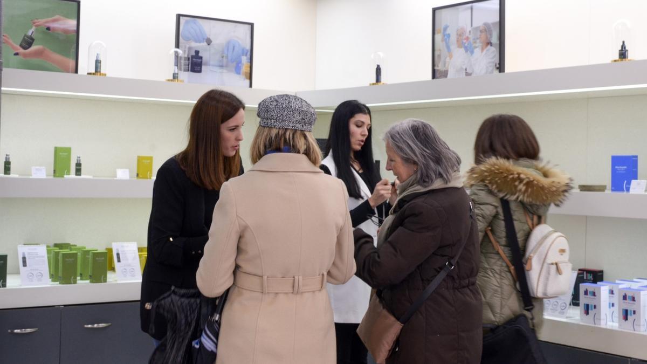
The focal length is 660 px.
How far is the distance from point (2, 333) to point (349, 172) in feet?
7.52

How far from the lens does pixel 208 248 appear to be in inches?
83.2

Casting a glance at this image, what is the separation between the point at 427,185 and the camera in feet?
8.03

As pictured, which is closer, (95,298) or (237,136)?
(237,136)

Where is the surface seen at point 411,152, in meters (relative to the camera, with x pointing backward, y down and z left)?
(-2.50, -0.11, -0.33)

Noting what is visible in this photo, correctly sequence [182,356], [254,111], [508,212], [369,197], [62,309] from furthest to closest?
[254,111] → [62,309] → [369,197] → [508,212] → [182,356]

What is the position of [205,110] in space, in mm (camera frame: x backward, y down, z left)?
(-2715, -295, 486)

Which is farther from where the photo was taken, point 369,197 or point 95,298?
point 95,298

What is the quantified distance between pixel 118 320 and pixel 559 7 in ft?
11.2

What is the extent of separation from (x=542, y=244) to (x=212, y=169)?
1397 mm

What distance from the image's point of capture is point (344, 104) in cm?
342

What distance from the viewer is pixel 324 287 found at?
229cm

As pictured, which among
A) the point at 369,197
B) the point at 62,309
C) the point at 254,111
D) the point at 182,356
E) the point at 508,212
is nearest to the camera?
the point at 182,356

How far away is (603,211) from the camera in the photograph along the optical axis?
345 centimetres

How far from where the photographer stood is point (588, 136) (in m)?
3.99

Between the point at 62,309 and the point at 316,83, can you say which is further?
the point at 316,83

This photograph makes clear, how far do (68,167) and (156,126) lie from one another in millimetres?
851

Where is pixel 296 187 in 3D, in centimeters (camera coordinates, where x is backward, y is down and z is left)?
(-216, 2, 9)

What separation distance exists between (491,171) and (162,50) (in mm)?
3201

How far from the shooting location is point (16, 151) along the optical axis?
4520 millimetres

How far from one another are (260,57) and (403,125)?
3239 millimetres

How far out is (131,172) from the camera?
4961mm

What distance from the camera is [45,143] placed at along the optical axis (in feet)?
15.1
